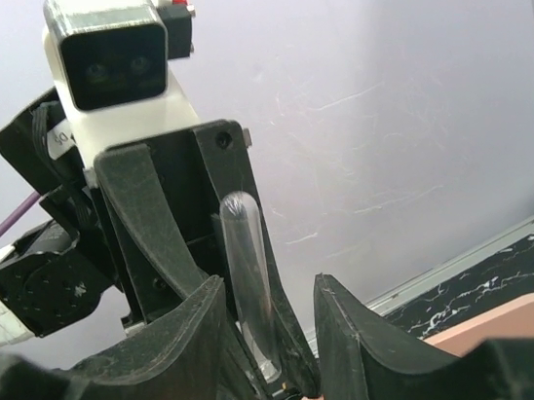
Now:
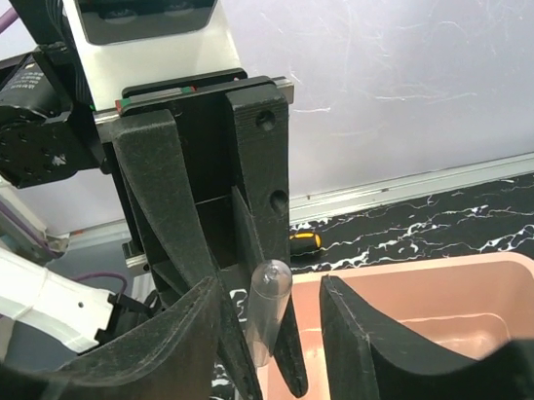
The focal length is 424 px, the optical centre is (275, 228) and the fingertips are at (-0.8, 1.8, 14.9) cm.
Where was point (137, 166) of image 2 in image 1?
[117, 185]
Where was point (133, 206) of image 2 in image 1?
[119, 234]
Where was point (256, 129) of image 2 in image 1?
[218, 148]
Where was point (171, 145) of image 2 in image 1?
[145, 165]
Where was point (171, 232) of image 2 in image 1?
[154, 240]
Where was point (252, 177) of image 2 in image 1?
[222, 185]
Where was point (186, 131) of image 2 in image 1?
[162, 169]
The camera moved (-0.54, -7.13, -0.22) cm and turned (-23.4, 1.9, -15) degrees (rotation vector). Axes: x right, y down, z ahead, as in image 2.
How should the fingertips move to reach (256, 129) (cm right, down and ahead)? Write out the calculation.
In image 1: (218, 148)
Lens distortion: small
Corrected for the turn = (218, 148) rotated by (23.4, -1.9, 15) degrees = (244, -76)
Shift in y = -76 − 129 = -205 px
Pixels from centre = -76 − 228 = -304 px
Depth = (focal length × move down − pixels from centre × move ahead) ÷ shift = (424 × (-7.13) − (-304) × (-0.22)) ÷ (-205) = (-3023.12 − 66.88) ÷ (-205) = -3090 ÷ (-205) = 15.1 cm
Right of the camera = (x − centre x) × depth ÷ focal length = (256 − 275) × 15.1 ÷ 424 = -0.7 cm
Down from the camera = (y − centre y) × depth ÷ focal length = (129 − 228) × 15.1 ÷ 424 = -3.5 cm
Offset = (right, down, depth) − fingertips = (-0.7, -3.5, 15.1) − (-0.8, 1.8, 14.9) = (0.1, -5.3, 0.2) cm
Is that point where the fingertips would close? no
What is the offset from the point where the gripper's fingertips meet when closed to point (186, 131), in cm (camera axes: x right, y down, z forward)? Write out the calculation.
In image 1: (162, 169)
Lens distortion: small
Corrected for the turn = (162, 169) rotated by (23.4, -1.9, 15) degrees = (174, -67)
Shift in y = -67 − 131 = -198 px
Pixels from centre = -67 − 228 = -295 px
Depth = (focal length × move down − pixels from centre × move ahead) ÷ shift = (424 × (-7.13) − (-295) × (-0.22)) ÷ (-198) = (-3023.12 − 64.9) ÷ (-198) = -3088.02 ÷ (-198) = 15.6 cm
Right of the camera = (x − centre x) × depth ÷ focal length = (186 − 275) × 15.6 ÷ 424 = -3.3 cm
Down from the camera = (y − centre y) × depth ÷ focal length = (131 − 228) × 15.6 ÷ 424 = -3.6 cm
Offset = (right, down, depth) − fingertips = (-3.3, -3.6, 15.6) − (-0.8, 1.8, 14.9) = (-2.5, -5.4, 0.7) cm
Is that point where the fingertips would close? no
